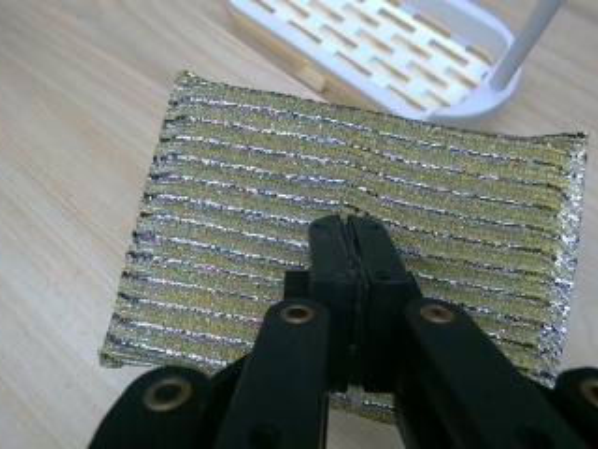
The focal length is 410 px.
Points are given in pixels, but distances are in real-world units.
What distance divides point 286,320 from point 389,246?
0.105 feet

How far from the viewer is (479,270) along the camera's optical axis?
11.3 cm

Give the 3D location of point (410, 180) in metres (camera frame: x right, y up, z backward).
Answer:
(0.036, 0.014, -0.129)

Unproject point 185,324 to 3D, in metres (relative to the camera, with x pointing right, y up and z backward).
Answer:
(-0.032, -0.029, -0.116)

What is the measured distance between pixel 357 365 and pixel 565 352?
0.129 metres

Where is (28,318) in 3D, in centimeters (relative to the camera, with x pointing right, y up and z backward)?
(-11.9, -4.2, -18.1)

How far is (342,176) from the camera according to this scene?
132 millimetres

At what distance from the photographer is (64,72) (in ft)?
0.733

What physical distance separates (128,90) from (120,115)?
15 mm

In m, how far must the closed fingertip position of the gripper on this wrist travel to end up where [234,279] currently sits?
0.033

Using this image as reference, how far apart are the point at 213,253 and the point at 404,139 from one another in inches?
2.86

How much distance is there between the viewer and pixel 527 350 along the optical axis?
0.336 feet

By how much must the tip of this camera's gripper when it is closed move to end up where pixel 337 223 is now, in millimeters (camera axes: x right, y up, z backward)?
(-1, 7, -1)

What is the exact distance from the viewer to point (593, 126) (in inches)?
7.53

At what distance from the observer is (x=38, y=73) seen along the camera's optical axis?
0.737ft

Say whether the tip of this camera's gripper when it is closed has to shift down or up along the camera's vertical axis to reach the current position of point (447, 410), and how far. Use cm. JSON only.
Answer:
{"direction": "down", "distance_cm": 1.9}

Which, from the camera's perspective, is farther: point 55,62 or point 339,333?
point 55,62

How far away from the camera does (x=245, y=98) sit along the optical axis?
0.144 meters

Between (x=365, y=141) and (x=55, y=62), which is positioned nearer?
(x=365, y=141)

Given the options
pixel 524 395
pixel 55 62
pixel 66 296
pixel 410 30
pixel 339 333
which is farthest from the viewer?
pixel 55 62

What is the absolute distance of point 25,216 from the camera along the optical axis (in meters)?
0.197

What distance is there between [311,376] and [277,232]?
0.073 m

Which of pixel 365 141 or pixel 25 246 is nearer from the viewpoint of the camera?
pixel 365 141

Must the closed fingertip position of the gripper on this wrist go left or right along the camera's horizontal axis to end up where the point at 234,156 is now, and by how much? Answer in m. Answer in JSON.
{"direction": "left", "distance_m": 0.033}

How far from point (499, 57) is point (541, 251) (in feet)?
0.389

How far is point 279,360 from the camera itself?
60mm

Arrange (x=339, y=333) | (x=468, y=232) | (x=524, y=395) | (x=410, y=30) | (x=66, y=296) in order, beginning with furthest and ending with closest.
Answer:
(x=410, y=30) → (x=66, y=296) → (x=468, y=232) → (x=339, y=333) → (x=524, y=395)
